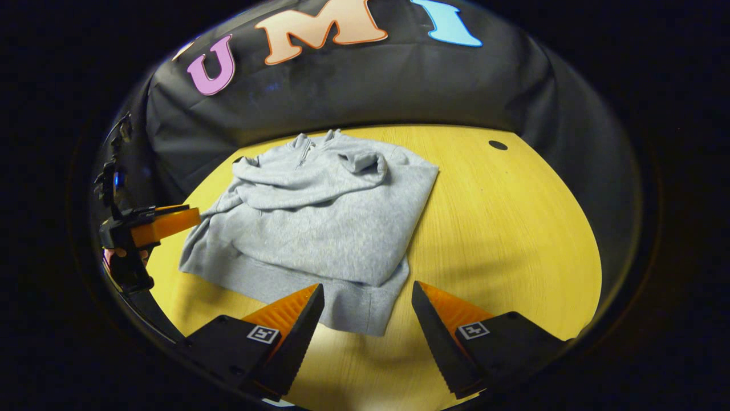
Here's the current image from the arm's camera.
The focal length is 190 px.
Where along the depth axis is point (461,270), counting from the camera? 0.174 m or so.
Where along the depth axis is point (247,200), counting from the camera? 0.294 m or so.
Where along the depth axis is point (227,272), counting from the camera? 0.199 m or so.
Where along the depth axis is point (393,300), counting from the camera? 0.159 m or so.
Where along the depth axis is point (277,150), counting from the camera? 0.440 m or so.
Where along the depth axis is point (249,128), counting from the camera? 0.530 m or so.
